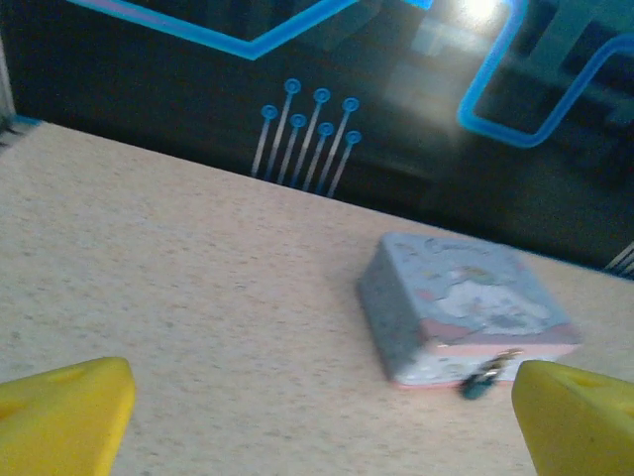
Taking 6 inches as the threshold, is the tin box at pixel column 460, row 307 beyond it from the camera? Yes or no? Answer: yes
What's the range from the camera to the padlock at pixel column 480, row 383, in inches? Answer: 13.4
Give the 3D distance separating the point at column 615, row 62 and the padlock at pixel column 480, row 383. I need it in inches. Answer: 15.9
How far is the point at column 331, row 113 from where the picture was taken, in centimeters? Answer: 48.4
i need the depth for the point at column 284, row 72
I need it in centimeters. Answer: 45.3
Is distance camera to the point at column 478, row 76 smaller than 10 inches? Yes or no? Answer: no
